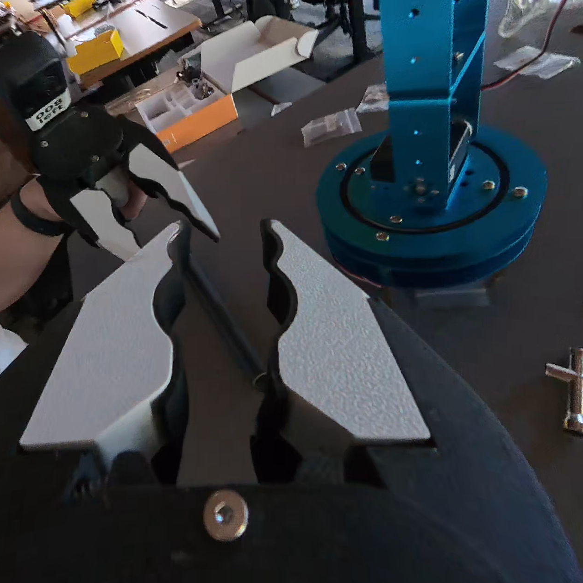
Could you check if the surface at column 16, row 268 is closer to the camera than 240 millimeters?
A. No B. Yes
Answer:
A
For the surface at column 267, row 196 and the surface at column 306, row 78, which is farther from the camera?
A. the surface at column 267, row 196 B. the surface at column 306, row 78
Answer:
B
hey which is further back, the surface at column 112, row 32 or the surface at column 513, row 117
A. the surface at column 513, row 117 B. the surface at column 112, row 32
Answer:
B
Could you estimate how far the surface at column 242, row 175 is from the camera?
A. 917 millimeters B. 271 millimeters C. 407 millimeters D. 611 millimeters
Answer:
C
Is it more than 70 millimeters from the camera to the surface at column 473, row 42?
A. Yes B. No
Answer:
A
